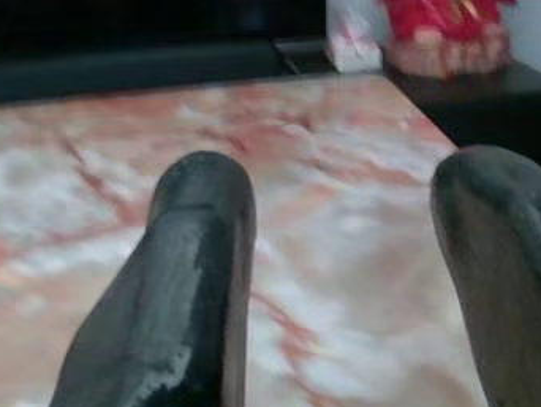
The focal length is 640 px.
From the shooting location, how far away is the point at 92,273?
417 millimetres

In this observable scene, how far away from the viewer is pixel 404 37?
1.260 meters

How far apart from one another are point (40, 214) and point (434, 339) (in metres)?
0.320

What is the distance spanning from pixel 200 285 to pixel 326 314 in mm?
304

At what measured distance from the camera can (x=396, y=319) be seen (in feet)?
1.161

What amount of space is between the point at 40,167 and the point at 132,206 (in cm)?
14.2

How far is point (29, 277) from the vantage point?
41.8 cm

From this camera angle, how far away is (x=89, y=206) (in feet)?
1.659

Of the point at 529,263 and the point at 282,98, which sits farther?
the point at 282,98

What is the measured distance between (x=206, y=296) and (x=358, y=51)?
4.180ft

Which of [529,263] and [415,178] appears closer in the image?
[529,263]

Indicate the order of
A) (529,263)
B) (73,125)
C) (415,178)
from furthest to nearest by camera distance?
(73,125) > (415,178) > (529,263)

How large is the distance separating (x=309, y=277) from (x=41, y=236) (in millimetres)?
207

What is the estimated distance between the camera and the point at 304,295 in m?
0.380

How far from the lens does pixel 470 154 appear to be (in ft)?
0.311

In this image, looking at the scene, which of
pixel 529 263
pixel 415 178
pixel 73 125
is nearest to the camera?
pixel 529 263

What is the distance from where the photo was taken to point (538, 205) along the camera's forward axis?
0.075 m

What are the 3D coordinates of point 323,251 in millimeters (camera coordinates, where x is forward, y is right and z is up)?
(425, 35, -31)

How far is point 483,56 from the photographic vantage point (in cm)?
124.5

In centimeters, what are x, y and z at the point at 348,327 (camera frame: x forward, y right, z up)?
(35.1, 4.3, -6.8)

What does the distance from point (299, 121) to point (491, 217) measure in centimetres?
57.9

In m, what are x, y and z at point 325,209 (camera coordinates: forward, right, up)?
(0.477, 0.040, -0.004)
